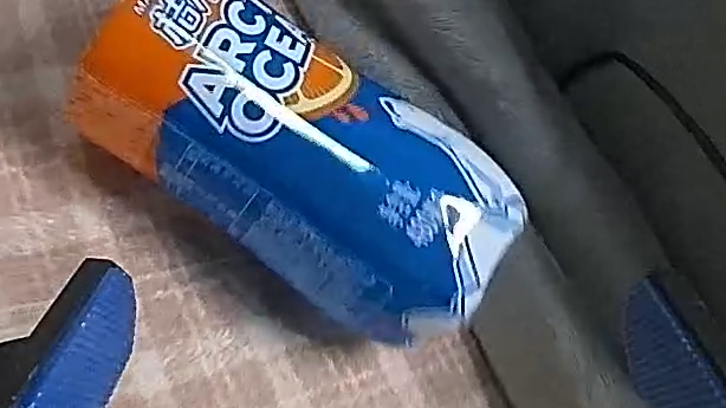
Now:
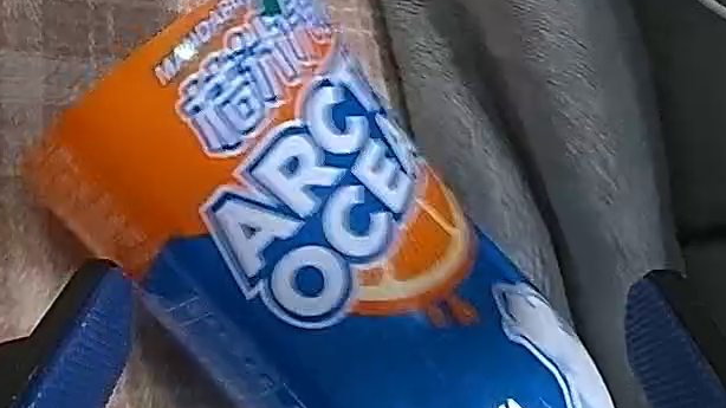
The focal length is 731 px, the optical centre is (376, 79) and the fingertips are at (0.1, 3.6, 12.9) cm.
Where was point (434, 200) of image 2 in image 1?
[323, 55]
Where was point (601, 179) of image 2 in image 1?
[462, 43]
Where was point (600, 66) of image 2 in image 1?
out of view
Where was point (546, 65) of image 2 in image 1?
out of view
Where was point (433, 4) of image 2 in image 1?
out of view
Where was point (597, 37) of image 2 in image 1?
out of view
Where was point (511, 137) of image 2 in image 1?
[397, 40]
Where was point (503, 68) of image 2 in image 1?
out of view
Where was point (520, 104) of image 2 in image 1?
[397, 17]
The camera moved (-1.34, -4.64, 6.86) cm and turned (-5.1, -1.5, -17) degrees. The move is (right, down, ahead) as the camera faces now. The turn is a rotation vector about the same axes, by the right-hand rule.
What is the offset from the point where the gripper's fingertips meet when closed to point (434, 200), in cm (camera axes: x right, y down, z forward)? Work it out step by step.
Same point in image 1: (323, 55)
Lens distortion: small
Corrected for the turn = (323, 55) rotated by (5.1, 1.5, 17) degrees = (361, -21)
Disparity in y = -21 - 200 = -221 px
Pixels from centre = -21 - 79 = -100 px
Depth = (focal length * move down - pixels from centre * move ahead) / disparity = (731 * (-4.64) - (-100) * 6.86) / (-221) = (-3391.84 - (-686)) / (-221) = -2705.84 / (-221) = 12.2 cm
Right of the camera = (x - centre x) * depth / focal length = (434 - 376) * 12.2 / 731 = 1.0 cm
Down from the camera = (y - centre y) * depth / focal length = (200 - 79) * 12.2 / 731 = 2.0 cm
From the fingertips = (right, down, depth) - fingertips = (1.0, 2.0, 12.2) - (0.1, 3.6, 12.9) = (0.9, -1.6, -0.7) cm
Is that point where the fingertips would close? maybe
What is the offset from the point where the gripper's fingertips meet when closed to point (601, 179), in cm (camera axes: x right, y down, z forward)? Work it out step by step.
Same point in image 1: (462, 43)
Lens distortion: small
Corrected for the turn = (462, 43) rotated by (5.1, 1.5, 17) degrees = (498, 8)
Disparity in y = 8 - 179 = -171 px
Pixels from centre = 8 - 79 = -71 px
Depth = (focal length * move down - pixels from centre * move ahead) / disparity = (731 * (-4.64) - (-71) * 6.86) / (-171) = (-3391.84 - (-487.06)) / (-171) = -2904.78 / (-171) = 17.0 cm
Right of the camera: about 5.5 cm
Down from the camera: about 2.4 cm
From the fingertips = (right, down, depth) - fingertips = (5.5, 2.4, 17.0) - (0.1, 3.6, 12.9) = (5.4, -1.2, 4.1) cm
Is that point where the fingertips would close? no
